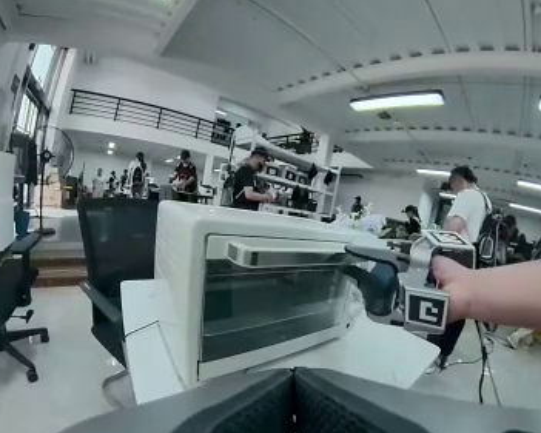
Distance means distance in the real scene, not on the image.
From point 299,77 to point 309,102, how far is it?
57.5 centimetres

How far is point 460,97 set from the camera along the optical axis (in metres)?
2.294

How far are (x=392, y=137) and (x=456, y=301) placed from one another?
14.840 feet

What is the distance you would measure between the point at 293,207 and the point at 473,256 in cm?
360.5

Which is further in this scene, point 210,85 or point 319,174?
point 319,174

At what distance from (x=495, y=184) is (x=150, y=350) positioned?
19.579ft

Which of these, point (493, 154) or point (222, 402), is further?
point (493, 154)

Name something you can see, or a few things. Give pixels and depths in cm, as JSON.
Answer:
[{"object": "oven", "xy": [252, 290], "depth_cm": 36.6}]

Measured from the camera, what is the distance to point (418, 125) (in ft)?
11.298

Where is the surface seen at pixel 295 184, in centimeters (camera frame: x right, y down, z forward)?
(38.5, -52.0, 370.9)

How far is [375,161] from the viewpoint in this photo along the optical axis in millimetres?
4853

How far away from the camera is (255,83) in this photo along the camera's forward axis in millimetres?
3502

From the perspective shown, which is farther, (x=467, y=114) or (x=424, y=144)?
(x=424, y=144)

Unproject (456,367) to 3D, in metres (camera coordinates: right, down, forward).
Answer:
(1.601, 1.242, 1.349)

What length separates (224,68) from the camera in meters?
3.150

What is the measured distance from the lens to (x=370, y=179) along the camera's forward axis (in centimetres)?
466.5

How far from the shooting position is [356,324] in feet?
1.941

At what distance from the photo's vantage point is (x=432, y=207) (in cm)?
396.9
